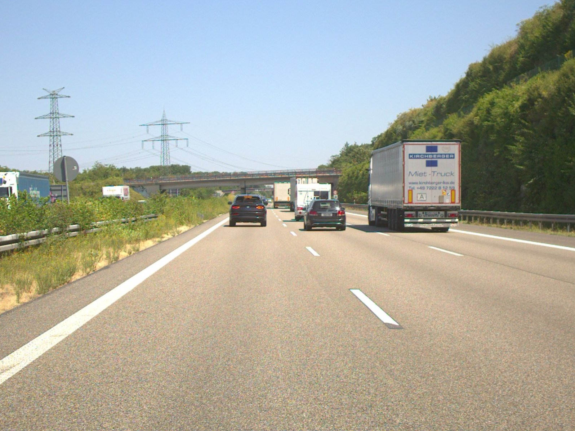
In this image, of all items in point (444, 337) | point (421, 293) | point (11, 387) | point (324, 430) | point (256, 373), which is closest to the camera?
point (324, 430)

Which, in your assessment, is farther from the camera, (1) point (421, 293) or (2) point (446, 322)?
(1) point (421, 293)

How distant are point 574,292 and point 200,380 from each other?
35.5 feet

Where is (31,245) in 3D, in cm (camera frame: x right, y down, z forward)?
(-535, 62, 2575)

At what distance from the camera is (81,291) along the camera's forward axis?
775 inches

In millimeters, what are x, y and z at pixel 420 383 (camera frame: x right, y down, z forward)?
(1099, 1373, 10180)

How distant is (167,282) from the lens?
21886 millimetres

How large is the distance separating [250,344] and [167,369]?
6.69 feet

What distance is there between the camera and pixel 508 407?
29.8ft

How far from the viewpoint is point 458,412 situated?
28.8ft

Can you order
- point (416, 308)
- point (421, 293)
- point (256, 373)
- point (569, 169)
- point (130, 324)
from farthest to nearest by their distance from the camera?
1. point (569, 169)
2. point (421, 293)
3. point (416, 308)
4. point (130, 324)
5. point (256, 373)

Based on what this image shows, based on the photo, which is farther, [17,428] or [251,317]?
[251,317]

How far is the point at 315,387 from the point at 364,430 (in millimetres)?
1978

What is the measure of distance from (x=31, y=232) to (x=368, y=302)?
10.4 meters

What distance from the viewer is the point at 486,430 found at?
26.9 feet

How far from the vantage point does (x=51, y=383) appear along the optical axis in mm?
10067

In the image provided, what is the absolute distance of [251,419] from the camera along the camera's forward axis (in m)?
8.59

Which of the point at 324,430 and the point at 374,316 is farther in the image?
the point at 374,316

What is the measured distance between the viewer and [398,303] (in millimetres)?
17754

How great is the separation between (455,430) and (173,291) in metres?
12.0

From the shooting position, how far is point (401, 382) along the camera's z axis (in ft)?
33.2

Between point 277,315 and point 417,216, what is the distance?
37158 mm

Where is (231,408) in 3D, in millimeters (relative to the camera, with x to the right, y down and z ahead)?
(-406, 1377, 8883)
